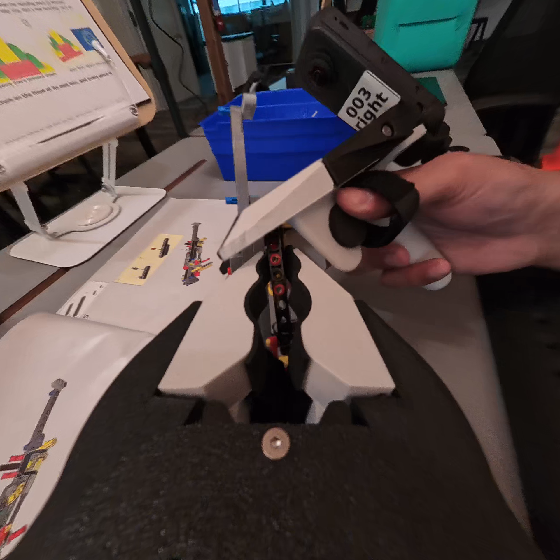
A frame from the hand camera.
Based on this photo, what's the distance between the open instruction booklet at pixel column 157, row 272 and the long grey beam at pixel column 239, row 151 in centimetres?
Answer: 22.1 cm.
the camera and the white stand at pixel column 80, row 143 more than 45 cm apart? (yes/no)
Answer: No.
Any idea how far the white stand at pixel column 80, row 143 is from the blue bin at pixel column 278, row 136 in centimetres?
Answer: 26.9 cm.
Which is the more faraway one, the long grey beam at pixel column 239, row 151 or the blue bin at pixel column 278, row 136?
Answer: The blue bin.
